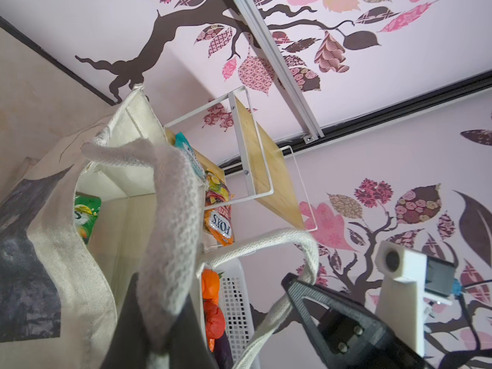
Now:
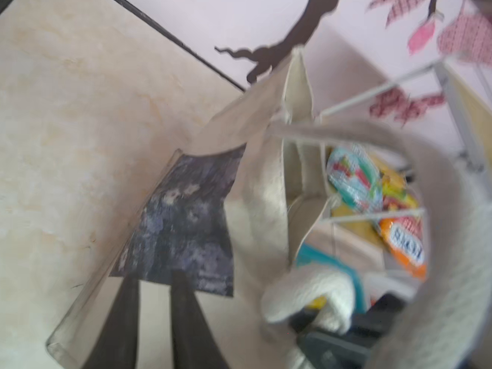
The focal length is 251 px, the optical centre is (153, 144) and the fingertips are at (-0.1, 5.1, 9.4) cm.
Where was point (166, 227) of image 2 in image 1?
out of view
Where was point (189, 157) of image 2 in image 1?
[28, 181]
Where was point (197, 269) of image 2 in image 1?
[25, 313]
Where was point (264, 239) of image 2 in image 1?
[75, 266]
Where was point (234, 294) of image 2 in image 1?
[61, 332]
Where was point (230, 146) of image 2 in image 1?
[63, 168]
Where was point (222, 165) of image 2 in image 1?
[47, 188]
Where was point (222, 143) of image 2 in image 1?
[60, 164]
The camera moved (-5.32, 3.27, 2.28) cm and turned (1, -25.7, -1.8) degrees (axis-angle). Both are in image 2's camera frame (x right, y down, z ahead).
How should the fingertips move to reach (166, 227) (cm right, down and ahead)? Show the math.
In image 1: out of view, so can't triangulate
Estimated depth ~ 28.3 cm
Right of the camera ~ 1.5 cm
Down from the camera ~ 8.7 cm
Offset = (right, down, depth) - fingertips = (1.5, 8.7, 28.3) - (-0.1, 5.1, 9.4) = (1.6, 3.6, 18.9) cm
Between the fingers? no
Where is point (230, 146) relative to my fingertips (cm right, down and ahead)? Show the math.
In image 1: (63, 168)
Lens distortion: small
Without the rotation = (63, 168) rotated by (-1, 25.7, 1.8) degrees = (178, 170)
Shift in x = 178 - 230 = -52 px
Pixels from centre = 178 - 153 = 25 px
Depth = (focal length * move right - pixels from centre * move ahead) / shift = (251 * (-5.32) - 25 * 2.28) / (-52) = (-1335.32 - 57) / (-52) = -1392.32 / (-52) = 26.8 cm
Right of the camera = (x - centre x) * depth / focal length = (230 - 153) * 26.8 / 251 = 8.2 cm
Down from the camera = (y - centre y) * depth / focal length = (146 - 144) * 26.8 / 251 = 0.2 cm
Offset = (right, down, depth) - fingertips = (8.2, 0.2, 26.8) - (-0.1, 5.1, 9.4) = (8.3, -4.9, 17.4) cm
Between the fingers? no
